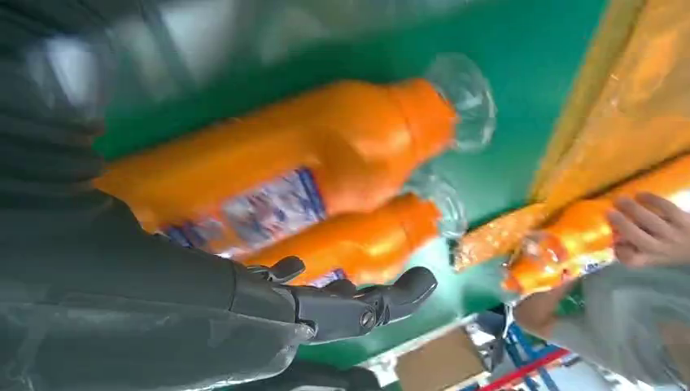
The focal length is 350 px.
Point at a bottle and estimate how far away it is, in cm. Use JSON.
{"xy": [300, 163], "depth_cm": 19.0}
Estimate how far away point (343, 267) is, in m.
0.29
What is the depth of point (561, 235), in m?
0.47
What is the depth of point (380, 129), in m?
0.19
